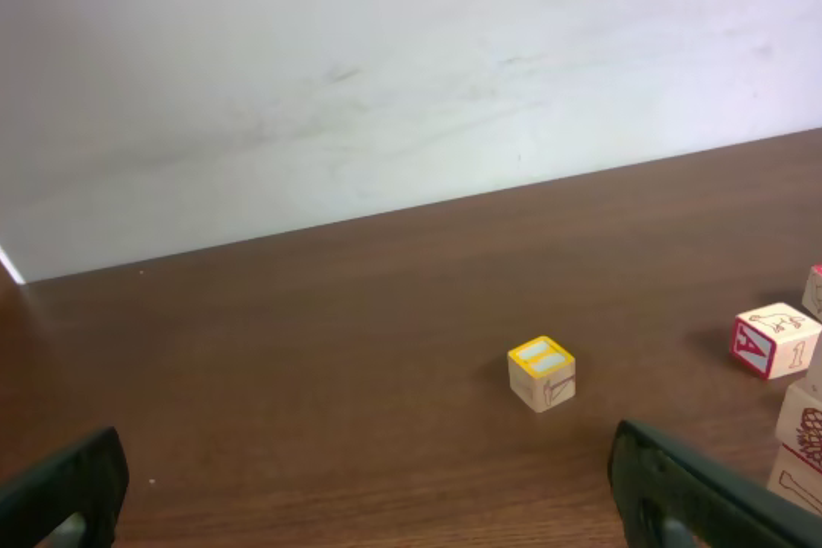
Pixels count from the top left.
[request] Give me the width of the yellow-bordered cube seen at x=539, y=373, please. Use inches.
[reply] Approximately 1.8 in
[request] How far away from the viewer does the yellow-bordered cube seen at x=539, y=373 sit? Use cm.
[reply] Approximately 29.3 cm
